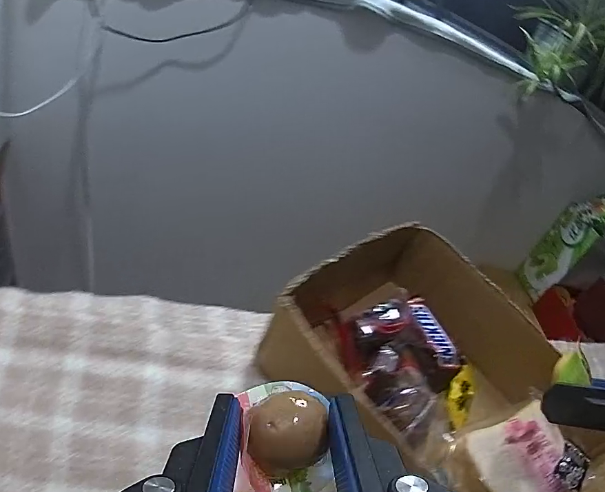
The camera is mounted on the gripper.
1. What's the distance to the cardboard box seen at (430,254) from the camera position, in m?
0.336
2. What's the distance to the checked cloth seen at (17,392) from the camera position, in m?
0.187
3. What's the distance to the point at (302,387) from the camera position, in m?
0.130
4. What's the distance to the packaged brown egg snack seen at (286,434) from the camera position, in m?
0.110
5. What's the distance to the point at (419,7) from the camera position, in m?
0.598
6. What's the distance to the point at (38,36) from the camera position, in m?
0.451
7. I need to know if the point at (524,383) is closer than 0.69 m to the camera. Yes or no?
yes
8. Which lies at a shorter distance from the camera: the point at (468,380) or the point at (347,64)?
point at (468,380)
